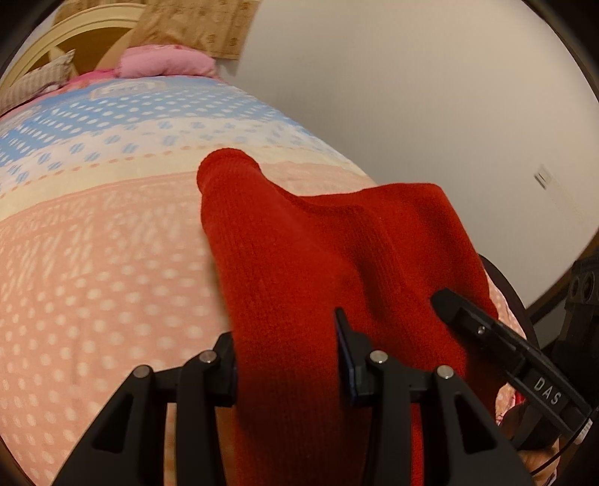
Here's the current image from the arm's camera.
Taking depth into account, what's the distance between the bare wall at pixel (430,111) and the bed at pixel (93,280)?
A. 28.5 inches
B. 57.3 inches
B
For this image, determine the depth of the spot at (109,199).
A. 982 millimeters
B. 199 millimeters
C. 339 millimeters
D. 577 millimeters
B
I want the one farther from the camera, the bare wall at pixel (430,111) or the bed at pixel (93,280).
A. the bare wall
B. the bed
A
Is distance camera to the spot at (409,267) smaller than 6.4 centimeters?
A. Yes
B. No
B
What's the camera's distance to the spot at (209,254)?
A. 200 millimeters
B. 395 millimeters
A
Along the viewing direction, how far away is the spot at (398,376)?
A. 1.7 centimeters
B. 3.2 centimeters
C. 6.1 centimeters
C
